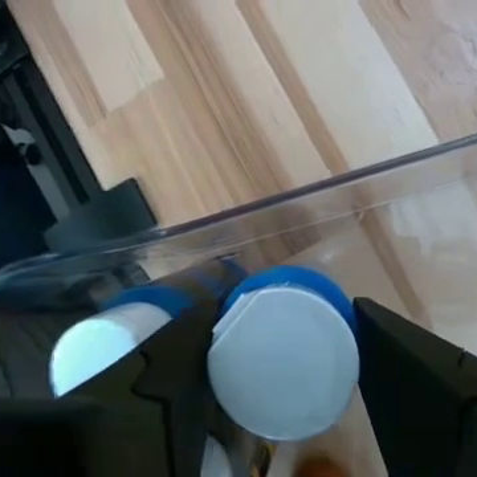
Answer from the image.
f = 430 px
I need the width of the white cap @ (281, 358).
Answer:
~2.6 cm
